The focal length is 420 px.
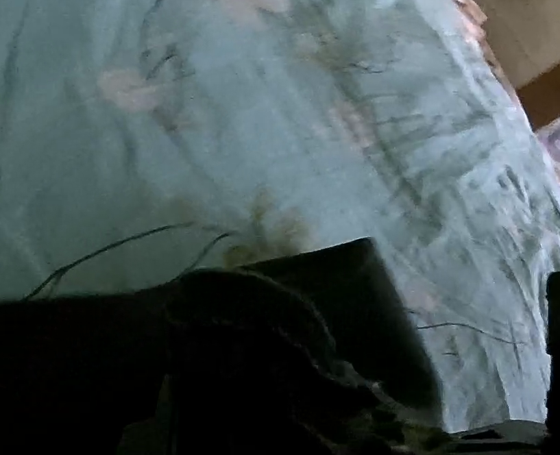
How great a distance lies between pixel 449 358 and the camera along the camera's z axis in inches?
11.90

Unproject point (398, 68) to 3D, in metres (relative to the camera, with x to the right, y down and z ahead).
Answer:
(0.137, -0.177, 0.438)

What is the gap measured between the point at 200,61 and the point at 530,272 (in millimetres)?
434

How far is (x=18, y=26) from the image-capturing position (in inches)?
6.75

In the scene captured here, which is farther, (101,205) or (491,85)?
(491,85)

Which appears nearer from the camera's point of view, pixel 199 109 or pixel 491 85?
pixel 199 109

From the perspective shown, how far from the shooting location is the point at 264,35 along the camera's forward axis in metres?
0.32

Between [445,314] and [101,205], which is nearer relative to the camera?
[101,205]

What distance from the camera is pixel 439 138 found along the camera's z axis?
0.43 metres

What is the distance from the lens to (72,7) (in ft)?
0.65

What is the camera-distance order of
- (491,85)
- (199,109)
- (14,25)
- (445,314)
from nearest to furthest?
(14,25) < (199,109) < (445,314) < (491,85)

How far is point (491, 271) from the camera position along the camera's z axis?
391 millimetres

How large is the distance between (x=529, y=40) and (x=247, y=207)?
2.09 m

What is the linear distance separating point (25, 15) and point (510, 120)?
28.86 inches

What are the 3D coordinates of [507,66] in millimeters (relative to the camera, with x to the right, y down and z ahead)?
(1132, -796, 1739)

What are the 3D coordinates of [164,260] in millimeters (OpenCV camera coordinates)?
(-53, 15, 189)

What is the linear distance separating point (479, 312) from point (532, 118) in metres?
1.87

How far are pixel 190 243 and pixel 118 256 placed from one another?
3.7 cm

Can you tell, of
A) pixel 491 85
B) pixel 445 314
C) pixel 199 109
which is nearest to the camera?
pixel 199 109

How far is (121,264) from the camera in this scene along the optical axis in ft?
0.58

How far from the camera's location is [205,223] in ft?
0.69

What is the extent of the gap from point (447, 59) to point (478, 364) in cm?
43.3

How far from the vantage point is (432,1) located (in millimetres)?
633
